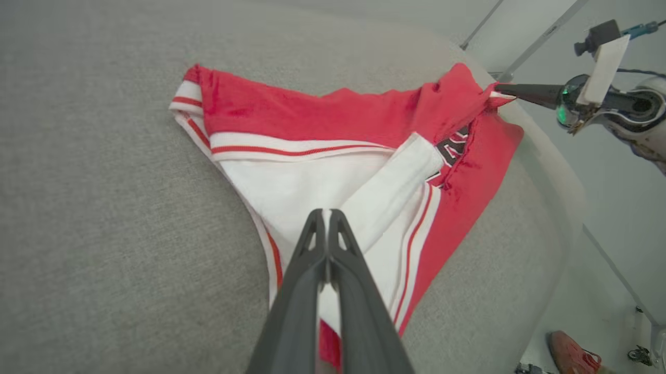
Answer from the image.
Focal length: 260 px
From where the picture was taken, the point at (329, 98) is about 21.7 centimetres away.
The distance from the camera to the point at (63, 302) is 10.0 centimetres.
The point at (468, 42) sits 104.8 centimetres from the camera.
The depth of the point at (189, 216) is 13.8 centimetres.
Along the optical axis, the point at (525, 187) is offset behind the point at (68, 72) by 20.0 centimetres.
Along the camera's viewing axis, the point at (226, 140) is 14.9 centimetres out.
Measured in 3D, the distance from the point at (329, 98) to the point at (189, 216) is 14.5 centimetres.
